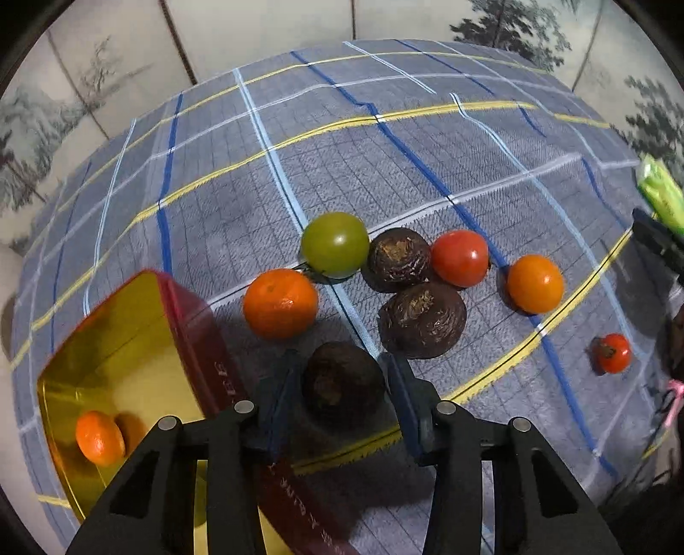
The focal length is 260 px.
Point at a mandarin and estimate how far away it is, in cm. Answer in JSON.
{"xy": [280, 303], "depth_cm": 12.0}
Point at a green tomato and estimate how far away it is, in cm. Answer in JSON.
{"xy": [334, 243], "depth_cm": 12.7}
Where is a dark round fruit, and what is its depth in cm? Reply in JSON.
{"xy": [344, 382], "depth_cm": 10.4}
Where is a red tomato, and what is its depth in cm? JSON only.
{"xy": [460, 258], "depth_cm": 12.6}
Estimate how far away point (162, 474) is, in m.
0.043
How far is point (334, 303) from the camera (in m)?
0.148
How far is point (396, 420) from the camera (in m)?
0.120
